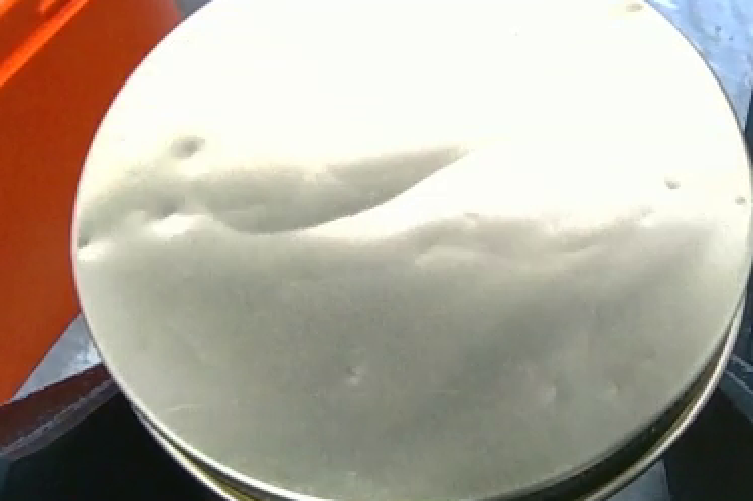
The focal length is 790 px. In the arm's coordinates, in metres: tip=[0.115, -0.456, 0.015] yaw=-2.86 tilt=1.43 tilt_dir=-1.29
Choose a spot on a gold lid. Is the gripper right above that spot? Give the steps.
Gold lid: at (419, 216)
Spot straight below the gripper: (445, 336)
Error right in the image ≈ -0.001 m
Error up in the image ≈ -0.014 m (measured parallel to the ground, though from here the point appears above the landing spot)
Image right, in the arm's axes = (cos(yaw), sin(yaw)) = (cos(-2.86), sin(-2.86)) = (-0.961, -0.278)
Image up, in the arm's axes = (-sin(yaw), cos(yaw)) = (0.278, -0.961)
Move = error right × image right + error up × image up = -0.001 × (-0.961, -0.278) + (-0.014) × (0.278, -0.961) = (-0.003, 0.014) m
New position = tip + move = (0.115, -0.456) + (-0.003, 0.014) = (0.112, -0.442) m
Distance to move = √((-0.003)² + 0.014²) = 0.014 m
Lined up (within 0.02 m)? 0.014 < 0.02, so yes
